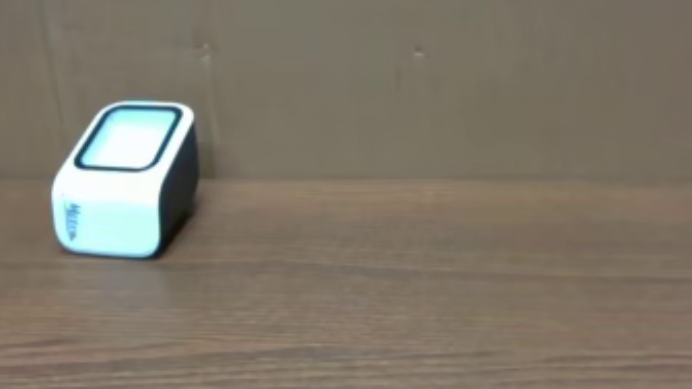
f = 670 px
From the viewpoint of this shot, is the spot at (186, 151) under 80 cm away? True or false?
True.

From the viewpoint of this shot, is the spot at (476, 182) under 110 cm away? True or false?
True.

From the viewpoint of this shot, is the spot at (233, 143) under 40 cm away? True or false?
False.

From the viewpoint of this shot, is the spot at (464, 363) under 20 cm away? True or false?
False.

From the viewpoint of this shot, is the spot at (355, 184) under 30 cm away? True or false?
False.

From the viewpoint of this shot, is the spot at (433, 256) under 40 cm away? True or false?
False.

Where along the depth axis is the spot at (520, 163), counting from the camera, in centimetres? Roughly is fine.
Approx. 64 cm.

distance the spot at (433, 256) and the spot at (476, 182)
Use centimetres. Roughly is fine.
Approx. 15 cm.

